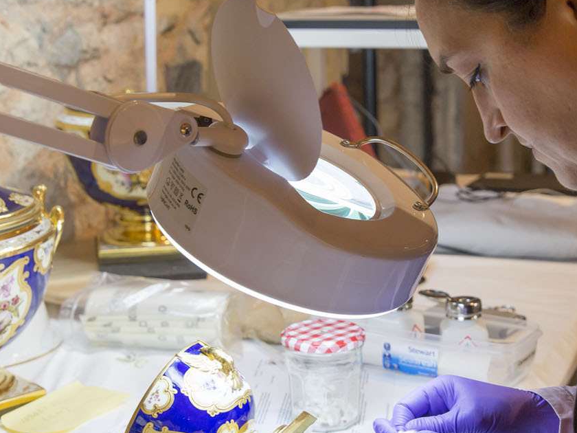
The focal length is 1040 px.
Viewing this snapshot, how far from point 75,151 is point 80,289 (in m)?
1.02

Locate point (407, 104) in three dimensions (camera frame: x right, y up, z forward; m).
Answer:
(0.45, 0.43, 3.97)

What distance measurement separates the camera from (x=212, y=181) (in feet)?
2.25

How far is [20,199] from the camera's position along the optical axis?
1.28 metres

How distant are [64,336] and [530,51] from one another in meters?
0.86

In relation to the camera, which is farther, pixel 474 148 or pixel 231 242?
pixel 474 148

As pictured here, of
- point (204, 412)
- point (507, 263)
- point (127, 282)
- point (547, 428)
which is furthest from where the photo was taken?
point (507, 263)

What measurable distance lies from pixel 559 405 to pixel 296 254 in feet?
1.98

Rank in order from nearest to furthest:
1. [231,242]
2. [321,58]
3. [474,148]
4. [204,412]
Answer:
[231,242]
[204,412]
[321,58]
[474,148]

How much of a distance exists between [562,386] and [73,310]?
0.70 meters

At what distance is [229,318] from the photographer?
1.48 m

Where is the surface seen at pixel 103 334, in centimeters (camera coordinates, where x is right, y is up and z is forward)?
(-26, -17, 147)

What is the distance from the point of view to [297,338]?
126cm

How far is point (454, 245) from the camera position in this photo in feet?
6.64

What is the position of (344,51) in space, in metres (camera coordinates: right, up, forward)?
(0.18, 0.52, 3.32)

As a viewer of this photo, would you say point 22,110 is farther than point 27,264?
Yes

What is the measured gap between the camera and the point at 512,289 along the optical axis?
69.7 inches

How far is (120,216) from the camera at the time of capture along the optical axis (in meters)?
1.86

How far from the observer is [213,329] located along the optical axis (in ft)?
4.73

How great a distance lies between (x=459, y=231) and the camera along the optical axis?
6.62 feet

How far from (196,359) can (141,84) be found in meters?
1.24

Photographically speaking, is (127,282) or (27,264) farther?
(127,282)

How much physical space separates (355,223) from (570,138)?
345 mm
